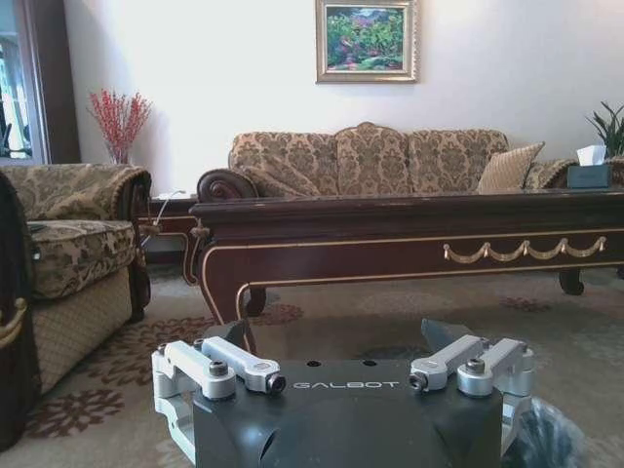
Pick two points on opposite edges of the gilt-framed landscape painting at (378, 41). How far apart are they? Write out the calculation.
True span ≈ 80.7 cm
Edges: (316, 41), (418, 41)
Span in pixels = 418 - 316 = 102 px
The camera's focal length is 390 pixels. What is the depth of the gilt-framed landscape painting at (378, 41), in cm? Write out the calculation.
Distance = focal length × true span / span in pixels = 390 × 80.7 / 102 = 308.6 cm
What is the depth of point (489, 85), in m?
3.11
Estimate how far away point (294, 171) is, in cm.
233.9
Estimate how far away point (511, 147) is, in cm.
318.0
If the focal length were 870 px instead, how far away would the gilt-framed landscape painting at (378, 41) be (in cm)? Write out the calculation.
Distance = focal length × true span / span in pixels = 870 × 80.7 / 102 = 688.3 cm
